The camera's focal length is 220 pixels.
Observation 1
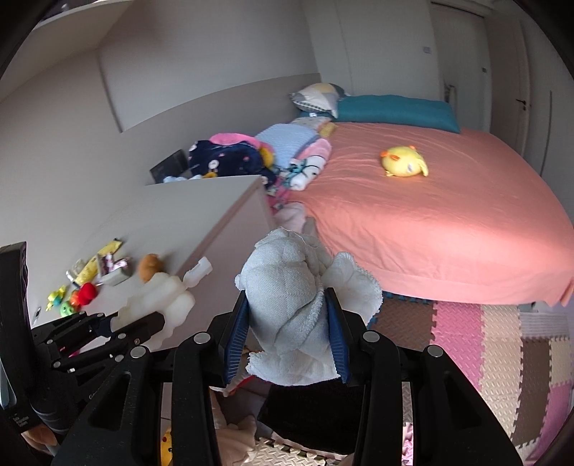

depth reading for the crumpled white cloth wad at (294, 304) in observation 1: 0.096m.
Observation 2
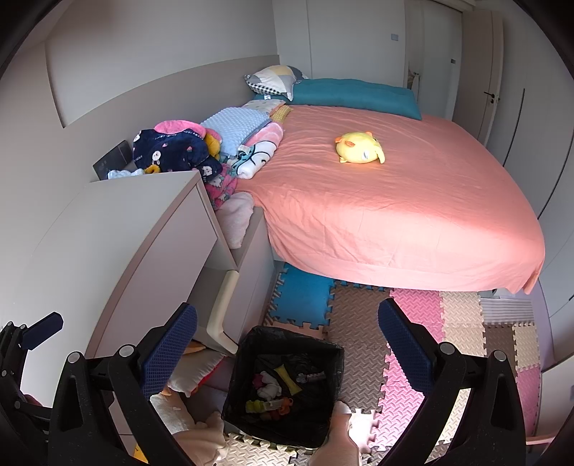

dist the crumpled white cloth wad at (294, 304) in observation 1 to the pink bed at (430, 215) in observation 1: 0.766m.
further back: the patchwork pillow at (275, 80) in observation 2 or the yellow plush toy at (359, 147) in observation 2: The patchwork pillow.
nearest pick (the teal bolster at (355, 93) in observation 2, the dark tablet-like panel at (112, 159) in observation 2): The dark tablet-like panel.
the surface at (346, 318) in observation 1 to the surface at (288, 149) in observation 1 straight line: 0.951m.
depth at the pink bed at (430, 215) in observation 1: 0.657m.
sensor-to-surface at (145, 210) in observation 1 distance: 0.475m.
